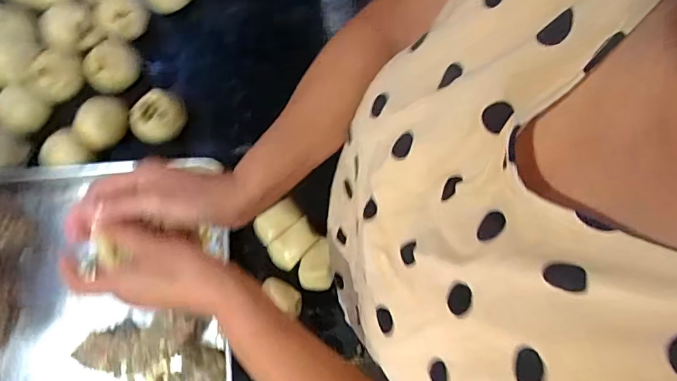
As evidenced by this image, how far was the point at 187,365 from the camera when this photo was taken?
1.993 feet

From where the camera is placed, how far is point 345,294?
0.470 m

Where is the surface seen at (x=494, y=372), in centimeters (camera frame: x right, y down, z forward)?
(8.0, 9.3, 23.4)

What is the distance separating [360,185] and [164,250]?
157 mm

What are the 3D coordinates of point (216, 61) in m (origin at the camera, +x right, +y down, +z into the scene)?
(-0.214, -0.228, 0.803)

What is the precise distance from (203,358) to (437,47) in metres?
0.514

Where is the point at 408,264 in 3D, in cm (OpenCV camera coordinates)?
(4.6, 4.8, 29.9)

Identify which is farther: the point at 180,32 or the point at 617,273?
the point at 180,32

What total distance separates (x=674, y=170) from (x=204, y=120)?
675mm

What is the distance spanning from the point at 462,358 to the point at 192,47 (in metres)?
0.721

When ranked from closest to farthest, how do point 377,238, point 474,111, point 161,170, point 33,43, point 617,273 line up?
point 617,273 < point 474,111 < point 377,238 < point 161,170 < point 33,43

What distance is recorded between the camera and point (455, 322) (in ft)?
0.852

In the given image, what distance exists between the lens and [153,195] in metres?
0.359

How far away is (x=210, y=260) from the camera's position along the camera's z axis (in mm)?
355

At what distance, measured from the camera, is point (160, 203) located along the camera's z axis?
0.359 metres

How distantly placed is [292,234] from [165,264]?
13.21 inches

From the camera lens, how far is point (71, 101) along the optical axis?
74.0 centimetres

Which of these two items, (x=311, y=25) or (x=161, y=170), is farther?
(x=311, y=25)

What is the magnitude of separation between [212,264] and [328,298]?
364 millimetres

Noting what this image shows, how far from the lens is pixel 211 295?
13.52 inches

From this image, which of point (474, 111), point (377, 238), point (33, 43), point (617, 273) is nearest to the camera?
point (617, 273)

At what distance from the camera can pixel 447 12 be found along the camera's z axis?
0.295 metres
